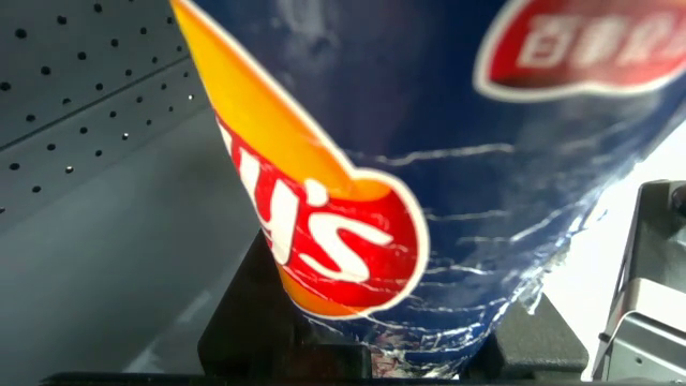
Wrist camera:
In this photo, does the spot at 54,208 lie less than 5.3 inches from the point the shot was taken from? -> No
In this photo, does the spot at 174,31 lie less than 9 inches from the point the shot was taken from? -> No
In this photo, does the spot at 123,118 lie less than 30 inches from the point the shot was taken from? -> Yes
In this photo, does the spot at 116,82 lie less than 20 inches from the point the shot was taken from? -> Yes
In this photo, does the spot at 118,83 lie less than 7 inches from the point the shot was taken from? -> No
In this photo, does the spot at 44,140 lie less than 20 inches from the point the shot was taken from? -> Yes
